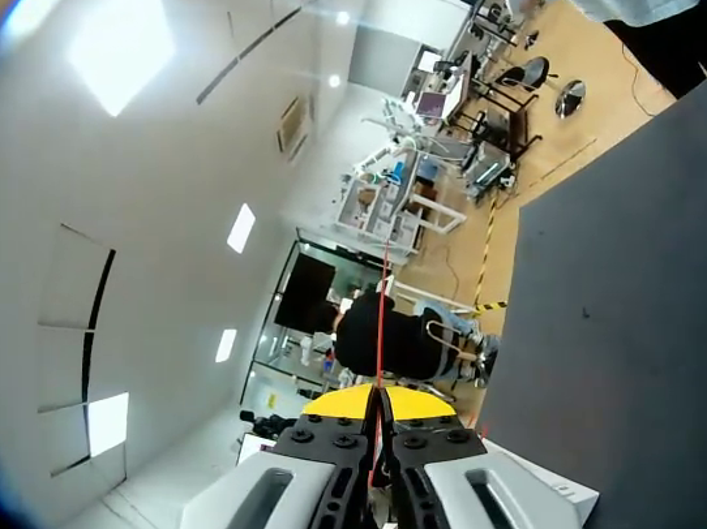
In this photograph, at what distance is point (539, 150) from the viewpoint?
1.662m

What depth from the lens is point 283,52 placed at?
7.747 feet

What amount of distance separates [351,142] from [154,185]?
4.014 metres

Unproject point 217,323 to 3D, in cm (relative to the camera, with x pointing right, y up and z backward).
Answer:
(-207.0, -87.6, -372.1)

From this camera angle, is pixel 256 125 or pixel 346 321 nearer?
pixel 346 321

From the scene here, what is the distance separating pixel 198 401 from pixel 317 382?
2529mm

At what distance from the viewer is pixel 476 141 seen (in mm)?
2228

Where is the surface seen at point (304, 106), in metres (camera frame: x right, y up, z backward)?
(-0.808, 2.444, -3.717)

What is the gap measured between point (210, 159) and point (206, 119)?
0.448m

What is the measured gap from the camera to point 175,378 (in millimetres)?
2717

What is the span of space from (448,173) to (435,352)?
3.546 metres

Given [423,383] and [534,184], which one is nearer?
[534,184]

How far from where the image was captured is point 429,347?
138.3cm

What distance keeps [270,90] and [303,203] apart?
2413 millimetres

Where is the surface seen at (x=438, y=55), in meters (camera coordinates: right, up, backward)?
(1.458, 3.879, -3.800)

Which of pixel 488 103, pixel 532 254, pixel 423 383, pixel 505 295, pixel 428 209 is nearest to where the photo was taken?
pixel 532 254

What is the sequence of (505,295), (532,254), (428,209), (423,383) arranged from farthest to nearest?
1. (428,209)
2. (423,383)
3. (505,295)
4. (532,254)

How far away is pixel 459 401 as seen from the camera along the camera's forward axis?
5.596 feet

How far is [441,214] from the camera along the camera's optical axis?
374.5 centimetres

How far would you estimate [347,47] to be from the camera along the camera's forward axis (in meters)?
3.858

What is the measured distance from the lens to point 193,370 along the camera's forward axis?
323.2 cm

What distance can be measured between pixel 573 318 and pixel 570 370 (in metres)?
0.075

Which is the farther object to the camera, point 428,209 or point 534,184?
point 428,209
